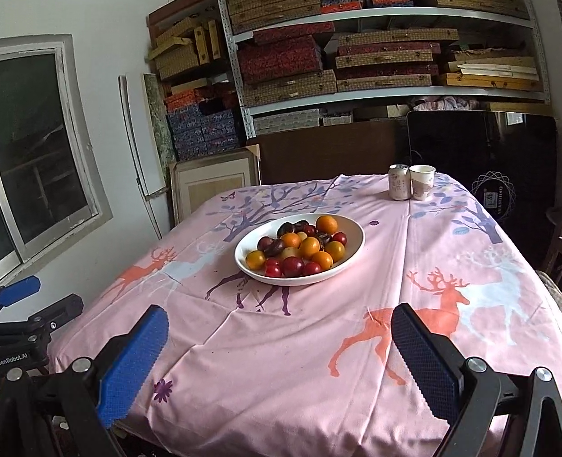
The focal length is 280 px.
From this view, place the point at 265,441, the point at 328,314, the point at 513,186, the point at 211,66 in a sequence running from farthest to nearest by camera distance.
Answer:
1. the point at 211,66
2. the point at 513,186
3. the point at 328,314
4. the point at 265,441

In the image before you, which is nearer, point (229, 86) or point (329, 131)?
point (329, 131)

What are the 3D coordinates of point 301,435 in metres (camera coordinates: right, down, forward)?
(0.020, 0.204, 0.218)

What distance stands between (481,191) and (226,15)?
176.9 centimetres

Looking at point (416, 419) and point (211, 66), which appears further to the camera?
point (211, 66)

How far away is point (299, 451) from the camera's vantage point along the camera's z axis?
21.0 centimetres

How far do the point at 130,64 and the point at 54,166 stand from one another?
2.810 ft

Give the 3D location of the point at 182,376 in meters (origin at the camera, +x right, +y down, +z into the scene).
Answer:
(-0.128, 0.192, 0.309)

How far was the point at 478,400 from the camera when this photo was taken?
48 millimetres

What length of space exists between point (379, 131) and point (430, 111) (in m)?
0.306

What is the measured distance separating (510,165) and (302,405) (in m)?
1.566

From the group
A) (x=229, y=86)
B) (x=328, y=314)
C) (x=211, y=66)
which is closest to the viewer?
(x=328, y=314)

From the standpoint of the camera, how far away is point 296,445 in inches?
8.42

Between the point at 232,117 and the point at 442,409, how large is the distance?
5.976 ft

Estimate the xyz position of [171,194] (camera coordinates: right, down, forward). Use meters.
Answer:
(-0.787, -0.242, 1.888)

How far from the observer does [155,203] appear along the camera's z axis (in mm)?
1746

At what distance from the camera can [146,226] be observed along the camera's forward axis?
5.483ft

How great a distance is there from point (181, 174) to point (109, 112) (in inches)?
25.65

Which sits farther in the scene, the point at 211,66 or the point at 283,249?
the point at 211,66

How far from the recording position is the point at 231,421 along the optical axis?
0.805 feet

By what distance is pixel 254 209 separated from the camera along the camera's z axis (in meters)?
0.858

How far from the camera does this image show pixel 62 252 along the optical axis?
106.9cm

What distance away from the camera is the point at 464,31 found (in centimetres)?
120.2
